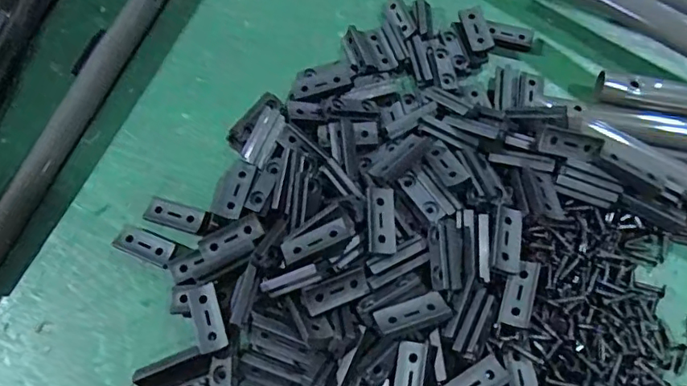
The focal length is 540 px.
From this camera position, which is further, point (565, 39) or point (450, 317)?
point (565, 39)

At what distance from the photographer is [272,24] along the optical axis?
379 millimetres

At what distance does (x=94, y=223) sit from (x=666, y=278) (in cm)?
32.1

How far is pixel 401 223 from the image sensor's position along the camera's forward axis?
0.940 feet

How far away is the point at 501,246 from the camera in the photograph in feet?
0.897

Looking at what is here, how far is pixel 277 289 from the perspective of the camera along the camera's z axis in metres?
0.270

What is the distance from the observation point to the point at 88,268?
0.305m

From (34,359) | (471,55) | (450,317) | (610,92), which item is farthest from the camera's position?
(471,55)

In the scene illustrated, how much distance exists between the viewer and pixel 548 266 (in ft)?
0.913

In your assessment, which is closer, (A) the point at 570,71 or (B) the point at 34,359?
(B) the point at 34,359

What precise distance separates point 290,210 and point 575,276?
5.99 inches

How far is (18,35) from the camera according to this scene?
0.345 metres

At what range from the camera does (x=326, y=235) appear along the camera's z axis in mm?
275

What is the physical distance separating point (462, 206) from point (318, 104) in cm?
10.3

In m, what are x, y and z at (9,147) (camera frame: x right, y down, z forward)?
(-0.217, -0.030, 0.352)

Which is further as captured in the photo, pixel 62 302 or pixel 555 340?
pixel 62 302

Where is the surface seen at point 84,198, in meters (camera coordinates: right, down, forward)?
(-0.155, 0.003, 0.325)

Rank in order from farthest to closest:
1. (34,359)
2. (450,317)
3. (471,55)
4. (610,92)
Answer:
1. (471,55)
2. (610,92)
3. (34,359)
4. (450,317)

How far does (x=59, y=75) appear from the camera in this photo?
14.96 inches

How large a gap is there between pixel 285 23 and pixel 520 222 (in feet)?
0.695

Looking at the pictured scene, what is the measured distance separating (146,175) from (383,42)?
6.85 inches

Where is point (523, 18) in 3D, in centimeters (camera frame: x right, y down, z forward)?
(12.5, -12.1, 37.6)

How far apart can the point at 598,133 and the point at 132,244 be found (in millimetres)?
265
